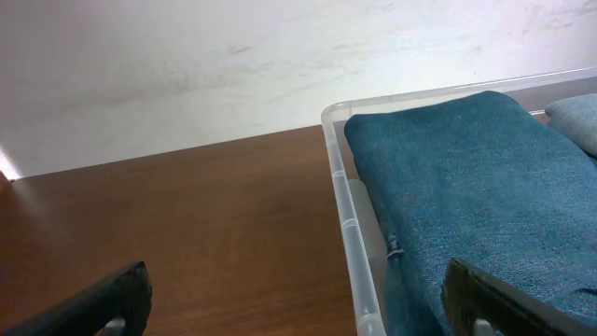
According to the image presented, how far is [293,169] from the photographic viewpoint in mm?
486

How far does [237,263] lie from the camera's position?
329mm

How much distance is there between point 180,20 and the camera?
515 mm

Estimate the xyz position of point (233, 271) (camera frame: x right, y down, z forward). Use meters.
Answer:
(-0.070, 0.109, 0.321)

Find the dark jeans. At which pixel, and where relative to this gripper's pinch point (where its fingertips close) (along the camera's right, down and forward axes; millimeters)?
[467, 187], offset (112, -21, 103)

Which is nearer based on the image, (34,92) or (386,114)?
(386,114)

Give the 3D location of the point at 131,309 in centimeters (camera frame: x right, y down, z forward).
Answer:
(-4.7, 4.0, 8.5)

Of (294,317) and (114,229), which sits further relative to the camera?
(114,229)

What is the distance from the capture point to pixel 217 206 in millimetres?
429

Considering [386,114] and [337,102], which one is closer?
[386,114]

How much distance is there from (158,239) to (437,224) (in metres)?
0.344

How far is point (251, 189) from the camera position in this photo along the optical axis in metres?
0.454

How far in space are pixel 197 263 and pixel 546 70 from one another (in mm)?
754

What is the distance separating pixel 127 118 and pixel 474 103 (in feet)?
1.926

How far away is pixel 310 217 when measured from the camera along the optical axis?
0.377 metres

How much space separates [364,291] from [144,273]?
8.5 cm

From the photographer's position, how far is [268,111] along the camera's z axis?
60.8 centimetres

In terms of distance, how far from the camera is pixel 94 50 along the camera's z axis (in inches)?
20.67
